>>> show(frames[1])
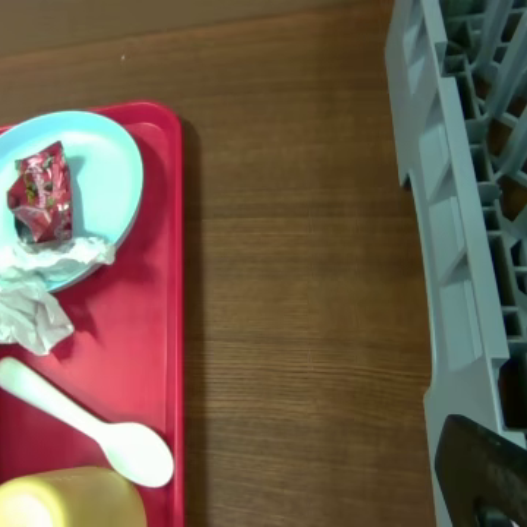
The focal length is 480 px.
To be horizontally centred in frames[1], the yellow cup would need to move right.
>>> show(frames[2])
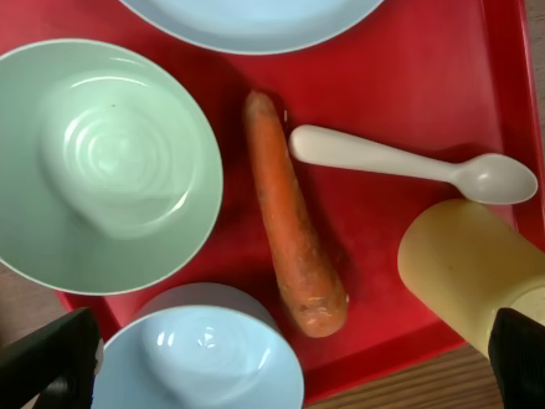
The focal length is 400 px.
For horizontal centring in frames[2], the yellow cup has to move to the left.
